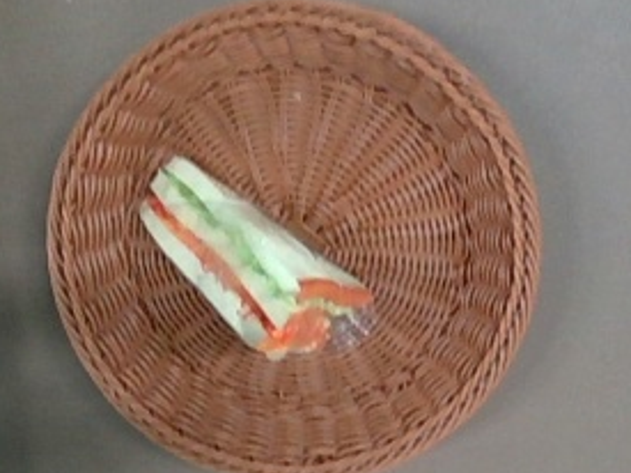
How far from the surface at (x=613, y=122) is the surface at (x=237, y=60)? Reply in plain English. Close to 0.235 meters.
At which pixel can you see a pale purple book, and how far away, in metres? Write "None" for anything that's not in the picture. None
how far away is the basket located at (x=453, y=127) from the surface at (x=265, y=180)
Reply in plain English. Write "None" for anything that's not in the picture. About 0.120 meters.
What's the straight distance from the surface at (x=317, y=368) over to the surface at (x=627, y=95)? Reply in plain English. approx 0.260 meters
